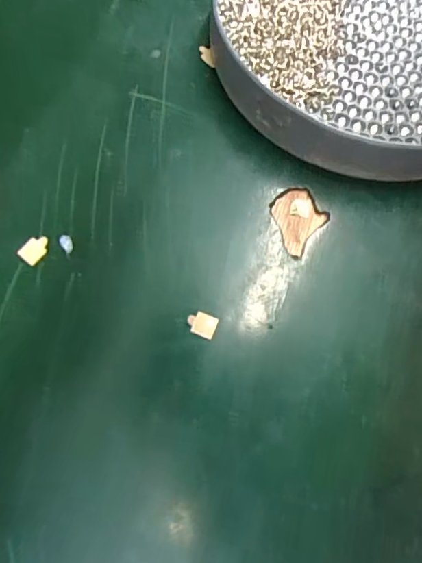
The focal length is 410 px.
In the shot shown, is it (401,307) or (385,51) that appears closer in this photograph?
(401,307)

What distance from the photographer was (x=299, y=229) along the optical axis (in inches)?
5.02

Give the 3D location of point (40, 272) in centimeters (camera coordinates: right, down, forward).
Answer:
(-5.0, -0.3, 11.9)

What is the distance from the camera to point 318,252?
0.409 feet

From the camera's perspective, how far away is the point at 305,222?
0.128m

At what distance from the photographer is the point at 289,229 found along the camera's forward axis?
12.7 cm

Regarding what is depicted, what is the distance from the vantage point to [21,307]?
0.377ft

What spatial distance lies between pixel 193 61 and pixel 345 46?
2.05 inches

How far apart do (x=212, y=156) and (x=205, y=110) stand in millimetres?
17

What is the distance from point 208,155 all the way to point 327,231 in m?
0.045

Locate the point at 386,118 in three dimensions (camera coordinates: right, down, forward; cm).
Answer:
(5.6, -5.1, 12.9)

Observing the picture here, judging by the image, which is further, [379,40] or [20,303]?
[379,40]

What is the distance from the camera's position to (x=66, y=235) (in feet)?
0.399

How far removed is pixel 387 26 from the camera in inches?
5.57

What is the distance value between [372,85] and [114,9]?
0.315 feet

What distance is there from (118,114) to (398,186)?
9.3 cm

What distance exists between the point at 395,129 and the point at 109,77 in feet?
0.314

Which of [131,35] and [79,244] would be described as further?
[131,35]

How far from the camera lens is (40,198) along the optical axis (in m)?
0.124

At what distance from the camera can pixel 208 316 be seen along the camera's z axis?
0.116 m

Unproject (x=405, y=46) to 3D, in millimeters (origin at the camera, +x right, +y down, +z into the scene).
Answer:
(66, -80, 139)
